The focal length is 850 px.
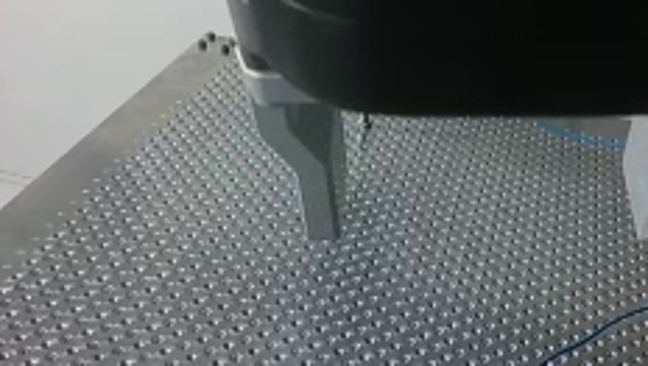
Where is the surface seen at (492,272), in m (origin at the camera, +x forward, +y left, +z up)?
(0.748, -0.151, -0.080)

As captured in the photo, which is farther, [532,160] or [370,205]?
[532,160]

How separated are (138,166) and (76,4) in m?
0.976

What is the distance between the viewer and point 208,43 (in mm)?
1116

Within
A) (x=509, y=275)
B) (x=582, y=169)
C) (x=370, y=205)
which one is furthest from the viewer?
(x=582, y=169)

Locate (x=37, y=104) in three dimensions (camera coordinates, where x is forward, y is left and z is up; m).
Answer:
(1.881, 0.598, 0.165)

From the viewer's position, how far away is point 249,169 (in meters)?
0.863

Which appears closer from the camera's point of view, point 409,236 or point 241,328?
point 241,328

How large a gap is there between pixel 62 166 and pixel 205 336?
0.275 m

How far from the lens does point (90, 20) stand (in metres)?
1.730

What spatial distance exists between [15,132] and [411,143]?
1.260 metres

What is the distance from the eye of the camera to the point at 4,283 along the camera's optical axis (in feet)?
2.266

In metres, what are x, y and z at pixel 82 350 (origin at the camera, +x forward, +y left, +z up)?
(0.633, 0.171, -0.120)

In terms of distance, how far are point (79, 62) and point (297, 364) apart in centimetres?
130.5

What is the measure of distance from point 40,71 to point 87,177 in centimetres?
109.2

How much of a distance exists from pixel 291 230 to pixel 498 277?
0.191 metres

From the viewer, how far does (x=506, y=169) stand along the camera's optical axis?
907 mm

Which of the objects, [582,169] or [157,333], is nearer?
[157,333]

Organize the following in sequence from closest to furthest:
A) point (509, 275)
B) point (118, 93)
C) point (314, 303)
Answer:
1. point (314, 303)
2. point (509, 275)
3. point (118, 93)

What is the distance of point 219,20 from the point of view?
164.7 cm

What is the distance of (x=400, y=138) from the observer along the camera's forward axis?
0.943m

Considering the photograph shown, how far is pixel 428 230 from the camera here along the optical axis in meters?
0.795

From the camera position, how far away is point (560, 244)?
79.3 cm
